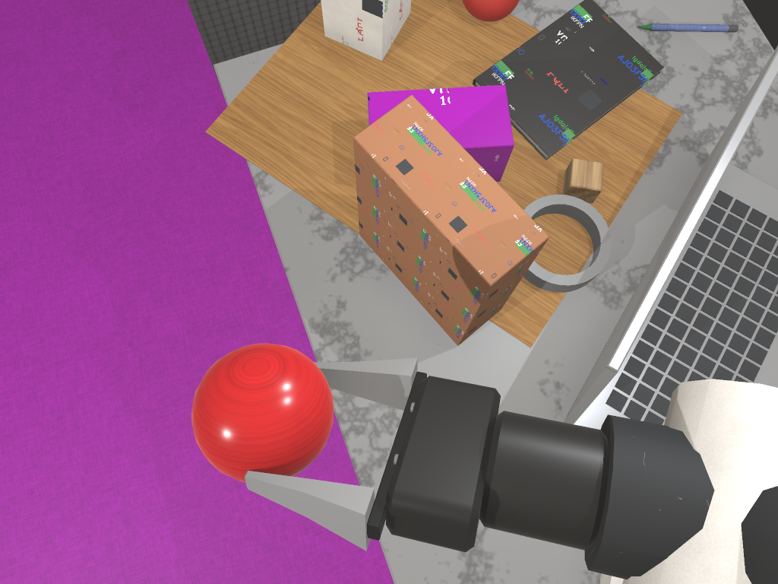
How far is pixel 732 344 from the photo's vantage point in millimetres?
650

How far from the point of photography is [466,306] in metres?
0.55

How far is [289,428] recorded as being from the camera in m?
0.32

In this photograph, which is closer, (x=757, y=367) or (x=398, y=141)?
(x=398, y=141)

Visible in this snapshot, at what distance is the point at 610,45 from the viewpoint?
74.9cm

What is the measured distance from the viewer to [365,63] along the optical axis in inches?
29.48

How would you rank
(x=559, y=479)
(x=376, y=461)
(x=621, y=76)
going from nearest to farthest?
(x=559, y=479)
(x=376, y=461)
(x=621, y=76)

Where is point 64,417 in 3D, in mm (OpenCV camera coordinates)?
(-613, 237, 1260)

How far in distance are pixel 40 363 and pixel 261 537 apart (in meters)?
0.54

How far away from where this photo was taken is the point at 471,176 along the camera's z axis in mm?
491

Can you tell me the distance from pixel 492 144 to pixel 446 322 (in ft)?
0.58

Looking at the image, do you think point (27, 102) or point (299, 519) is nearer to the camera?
point (299, 519)

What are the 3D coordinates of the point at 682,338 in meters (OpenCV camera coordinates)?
(0.287, 0.045, 0.651)

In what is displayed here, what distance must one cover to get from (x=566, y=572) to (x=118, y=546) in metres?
0.90

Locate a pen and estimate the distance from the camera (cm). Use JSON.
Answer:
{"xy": [691, 27], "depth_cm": 76.3}

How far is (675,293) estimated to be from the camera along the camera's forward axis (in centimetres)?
66.4

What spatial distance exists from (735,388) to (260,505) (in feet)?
3.49

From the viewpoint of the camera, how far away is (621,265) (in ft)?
2.25
